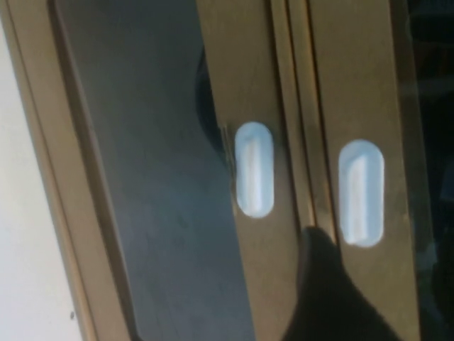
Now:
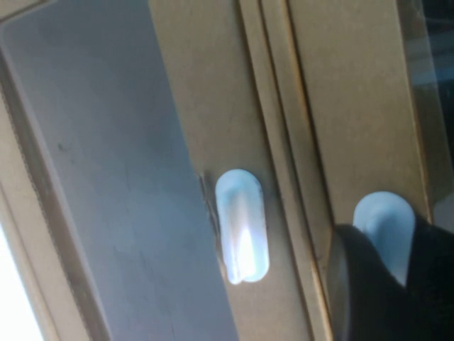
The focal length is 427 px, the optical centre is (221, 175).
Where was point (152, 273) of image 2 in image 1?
[171, 214]
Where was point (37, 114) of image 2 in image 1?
[82, 78]
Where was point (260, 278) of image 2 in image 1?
[265, 215]
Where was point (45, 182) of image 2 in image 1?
[83, 136]
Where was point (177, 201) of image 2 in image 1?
[198, 154]
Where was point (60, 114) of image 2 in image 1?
[103, 79]
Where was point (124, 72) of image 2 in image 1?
[163, 47]
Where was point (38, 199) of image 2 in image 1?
[75, 150]
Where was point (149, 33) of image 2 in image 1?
[187, 17]
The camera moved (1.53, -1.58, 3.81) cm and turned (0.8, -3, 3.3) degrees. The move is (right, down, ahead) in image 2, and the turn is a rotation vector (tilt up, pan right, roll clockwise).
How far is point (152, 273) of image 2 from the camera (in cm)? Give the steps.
Match in image 1: (171, 214)
Lens distortion: small
Corrected for the turn = (171, 214) rotated by (-0.8, 3, -3.3) degrees = (196, 222)
Shift in y = 222 − 273 = -51 px
Pixels from centre = 222 − 175 = 47 px
Depth = (focal length × move down − pixels from centre × move ahead) / shift = (427 × (-1.58) − 47 × 3.81) / (-51) = (-674.66 − 179.07) / (-51) = -853.73 / (-51) = 16.7 cm
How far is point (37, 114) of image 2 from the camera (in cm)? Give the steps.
Match in image 1: (82, 78)
Lens distortion: small
Corrected for the turn = (82, 78) rotated by (-0.8, 3, -3.3) degrees = (102, 93)
Shift in x = 102 − 37 = 65 px
Pixels from centre = 102 − 221 = -119 px
Depth = (focal length × move right − pixels from centre × move ahead) / shift = (427 × 1.53 − (-119) × 3.81) / 65 = (653.31 − (-453.39)) / 65 = 1106.7 / 65 = 17.0 cm
